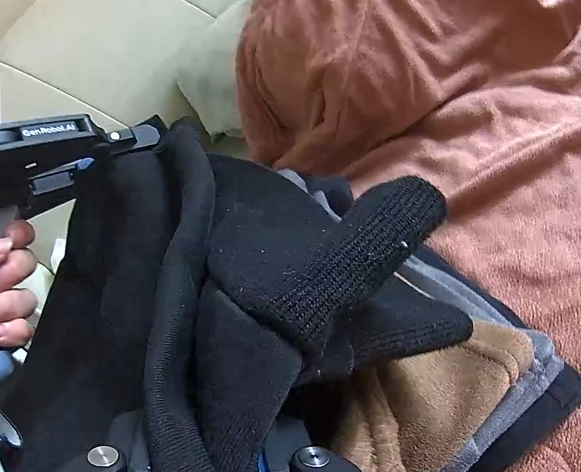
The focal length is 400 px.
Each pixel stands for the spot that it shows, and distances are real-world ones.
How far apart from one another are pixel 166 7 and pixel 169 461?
0.679 m

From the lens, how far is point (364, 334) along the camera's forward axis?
125 millimetres

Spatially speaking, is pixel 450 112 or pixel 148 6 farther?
pixel 148 6

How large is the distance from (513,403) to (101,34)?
67.4cm

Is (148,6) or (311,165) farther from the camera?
(148,6)

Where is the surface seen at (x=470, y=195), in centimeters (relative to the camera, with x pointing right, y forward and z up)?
(11.4, 23.9, 2.7)

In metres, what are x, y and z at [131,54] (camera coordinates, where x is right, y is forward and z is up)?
(-0.233, 0.563, 0.290)

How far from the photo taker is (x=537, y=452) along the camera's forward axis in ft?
0.466

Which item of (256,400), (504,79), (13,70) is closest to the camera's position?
(256,400)

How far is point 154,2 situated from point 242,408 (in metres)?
0.669

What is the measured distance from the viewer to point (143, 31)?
568mm

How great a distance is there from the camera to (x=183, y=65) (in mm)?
574

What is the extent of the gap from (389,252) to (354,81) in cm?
23.6

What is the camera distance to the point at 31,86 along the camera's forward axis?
0.505m

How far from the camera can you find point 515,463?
145 millimetres

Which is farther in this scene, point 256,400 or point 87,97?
point 87,97

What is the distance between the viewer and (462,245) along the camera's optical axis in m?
0.230

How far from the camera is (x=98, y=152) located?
0.241 metres

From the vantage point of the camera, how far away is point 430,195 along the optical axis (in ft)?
0.366

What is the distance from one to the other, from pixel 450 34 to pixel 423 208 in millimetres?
253

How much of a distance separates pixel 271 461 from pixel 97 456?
4.1 cm

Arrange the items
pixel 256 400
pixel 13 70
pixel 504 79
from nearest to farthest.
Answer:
pixel 256 400, pixel 504 79, pixel 13 70

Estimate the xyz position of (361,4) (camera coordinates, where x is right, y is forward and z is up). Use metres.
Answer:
(0.067, 0.300, 0.191)
